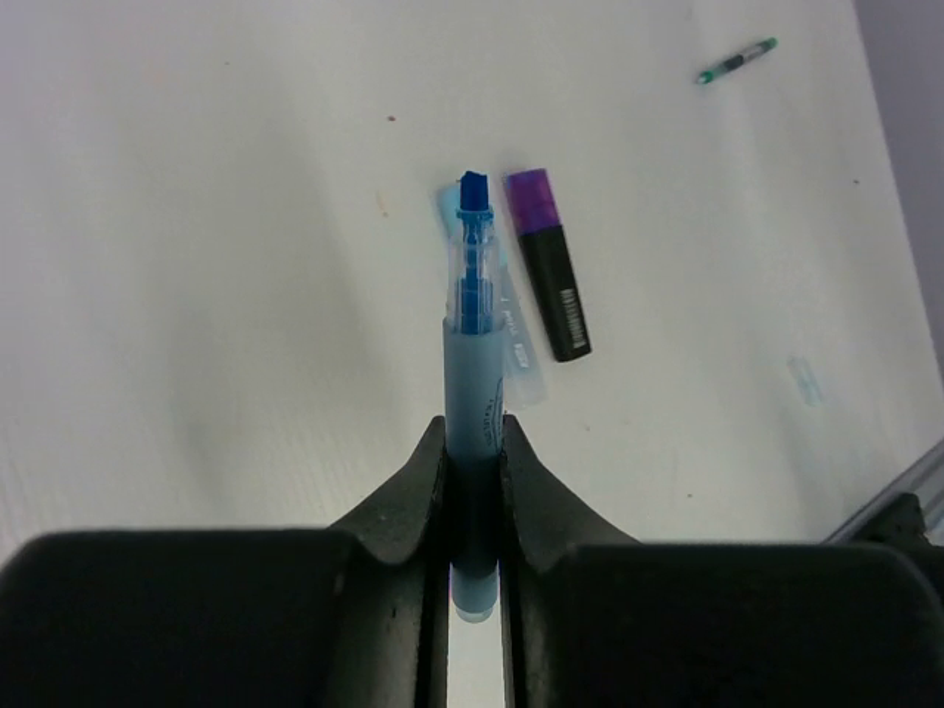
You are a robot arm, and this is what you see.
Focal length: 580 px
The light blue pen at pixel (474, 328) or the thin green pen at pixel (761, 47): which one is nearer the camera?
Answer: The light blue pen
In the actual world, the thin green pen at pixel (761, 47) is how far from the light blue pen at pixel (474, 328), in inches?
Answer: Approx. 19.5 inches
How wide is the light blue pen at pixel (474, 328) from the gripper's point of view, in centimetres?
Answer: Approx. 1.1 centimetres
